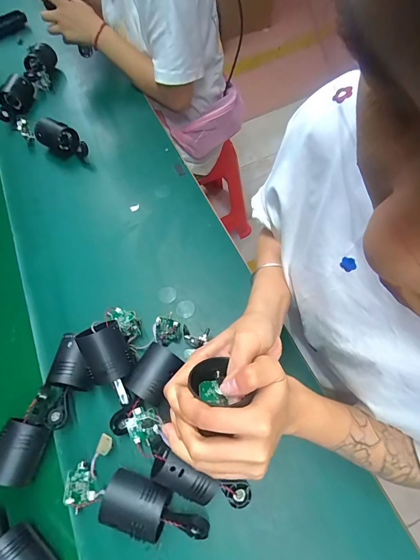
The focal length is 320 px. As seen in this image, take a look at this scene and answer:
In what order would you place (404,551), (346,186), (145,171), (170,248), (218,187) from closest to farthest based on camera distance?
1. (346,186)
2. (404,551)
3. (170,248)
4. (145,171)
5. (218,187)

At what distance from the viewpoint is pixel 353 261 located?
0.269 meters

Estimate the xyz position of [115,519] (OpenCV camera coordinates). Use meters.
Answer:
(-0.100, 0.253, 0.339)

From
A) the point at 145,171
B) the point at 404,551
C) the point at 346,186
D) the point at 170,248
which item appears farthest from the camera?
the point at 145,171

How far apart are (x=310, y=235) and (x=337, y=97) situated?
0.363 ft

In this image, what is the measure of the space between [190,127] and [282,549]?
860 millimetres

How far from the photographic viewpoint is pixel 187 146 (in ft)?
2.892

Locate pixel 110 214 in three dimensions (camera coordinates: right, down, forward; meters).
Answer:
(-0.181, -0.120, 0.585)

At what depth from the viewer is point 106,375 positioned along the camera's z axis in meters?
0.388

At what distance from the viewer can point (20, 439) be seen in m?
0.386

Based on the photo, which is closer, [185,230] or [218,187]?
[185,230]

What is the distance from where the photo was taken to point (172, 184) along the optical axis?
61.9cm

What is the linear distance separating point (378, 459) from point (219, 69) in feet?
2.989

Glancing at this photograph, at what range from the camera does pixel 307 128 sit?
0.253 metres

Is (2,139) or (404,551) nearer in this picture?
(404,551)

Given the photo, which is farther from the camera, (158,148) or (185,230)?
(158,148)

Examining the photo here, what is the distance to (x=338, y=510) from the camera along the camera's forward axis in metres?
0.409

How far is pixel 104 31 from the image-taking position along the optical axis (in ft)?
2.265

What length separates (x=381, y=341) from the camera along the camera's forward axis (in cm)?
27.5

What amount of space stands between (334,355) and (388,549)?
0.787 ft

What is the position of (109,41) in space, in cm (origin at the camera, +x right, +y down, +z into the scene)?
(-22.2, -52.7, 70.8)

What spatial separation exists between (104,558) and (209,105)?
0.967 metres
